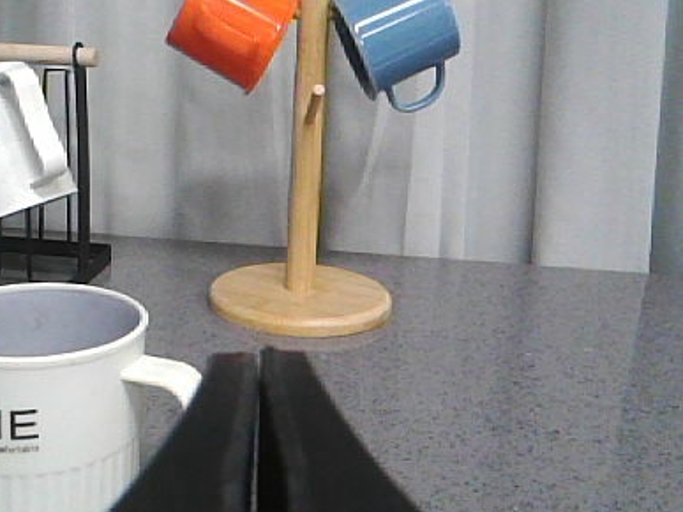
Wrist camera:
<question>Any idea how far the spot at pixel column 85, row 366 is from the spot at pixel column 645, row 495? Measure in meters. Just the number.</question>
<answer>0.276</answer>
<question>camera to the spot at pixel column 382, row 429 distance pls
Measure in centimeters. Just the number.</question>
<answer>46.7</answer>
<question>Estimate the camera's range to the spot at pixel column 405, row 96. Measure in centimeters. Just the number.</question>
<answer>69.7</answer>
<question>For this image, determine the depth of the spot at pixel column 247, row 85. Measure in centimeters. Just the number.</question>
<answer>59.5</answer>
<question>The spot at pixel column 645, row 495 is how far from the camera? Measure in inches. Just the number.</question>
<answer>16.9</answer>
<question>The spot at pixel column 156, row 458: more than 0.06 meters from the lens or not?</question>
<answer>yes</answer>
